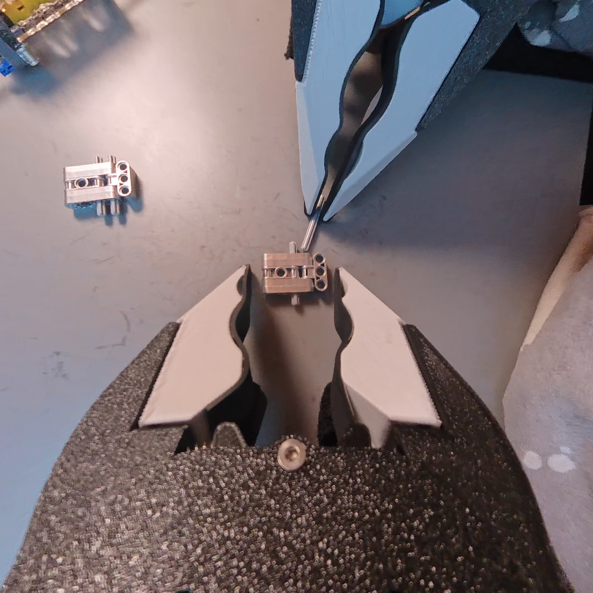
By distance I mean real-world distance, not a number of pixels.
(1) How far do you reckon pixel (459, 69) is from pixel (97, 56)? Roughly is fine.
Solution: 23 centimeters
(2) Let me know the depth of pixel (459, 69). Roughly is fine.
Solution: 11 centimeters
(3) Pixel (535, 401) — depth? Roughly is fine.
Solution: 14 centimeters
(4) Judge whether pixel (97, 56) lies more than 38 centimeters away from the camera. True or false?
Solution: False
